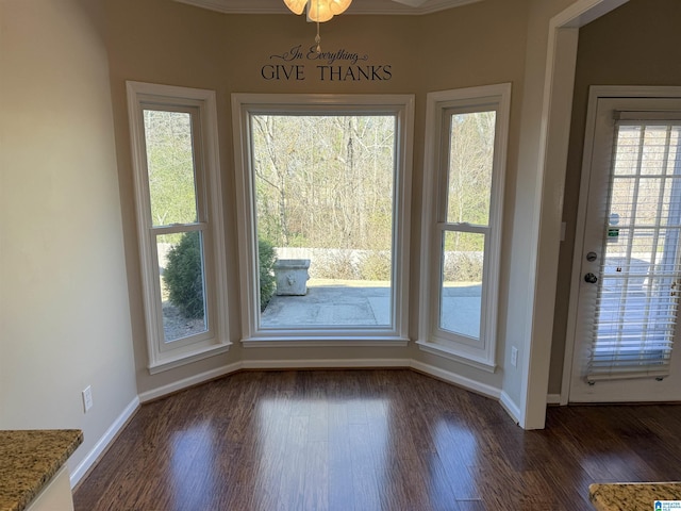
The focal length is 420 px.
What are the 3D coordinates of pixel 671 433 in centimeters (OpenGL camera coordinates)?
(206, -111, -261)

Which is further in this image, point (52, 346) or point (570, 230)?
point (570, 230)

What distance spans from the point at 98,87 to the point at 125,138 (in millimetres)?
324

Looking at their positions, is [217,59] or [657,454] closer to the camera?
[657,454]

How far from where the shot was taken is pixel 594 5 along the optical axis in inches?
76.0

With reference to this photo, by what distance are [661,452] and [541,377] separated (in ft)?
2.46

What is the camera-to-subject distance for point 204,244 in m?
3.10

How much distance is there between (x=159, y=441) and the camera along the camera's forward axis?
2.52 m

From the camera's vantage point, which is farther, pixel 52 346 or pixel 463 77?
pixel 463 77

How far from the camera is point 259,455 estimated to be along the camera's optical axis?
7.86 feet

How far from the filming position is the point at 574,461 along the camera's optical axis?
235 centimetres

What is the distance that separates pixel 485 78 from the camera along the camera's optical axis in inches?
108

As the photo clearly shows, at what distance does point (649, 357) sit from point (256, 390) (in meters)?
2.76

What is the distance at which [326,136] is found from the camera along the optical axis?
3.23 meters

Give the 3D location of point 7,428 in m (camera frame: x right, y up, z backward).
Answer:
(-1.34, -0.70, -1.70)

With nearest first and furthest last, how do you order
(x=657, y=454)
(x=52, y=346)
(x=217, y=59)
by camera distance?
(x=52, y=346) < (x=657, y=454) < (x=217, y=59)

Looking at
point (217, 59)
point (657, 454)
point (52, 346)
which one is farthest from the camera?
point (217, 59)

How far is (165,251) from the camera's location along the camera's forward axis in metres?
2.94

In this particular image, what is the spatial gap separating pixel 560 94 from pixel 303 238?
2.00m

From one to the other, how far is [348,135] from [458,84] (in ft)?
2.82

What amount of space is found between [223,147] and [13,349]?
1820mm

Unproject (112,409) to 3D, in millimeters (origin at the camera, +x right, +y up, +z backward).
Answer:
(-1382, -931, -2549)

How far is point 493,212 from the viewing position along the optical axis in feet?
9.51
